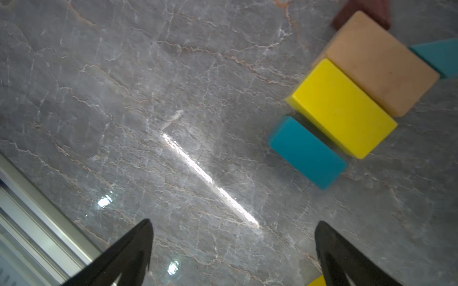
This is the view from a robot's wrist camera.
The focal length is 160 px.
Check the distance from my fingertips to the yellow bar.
Looks like 9.8 centimetres.

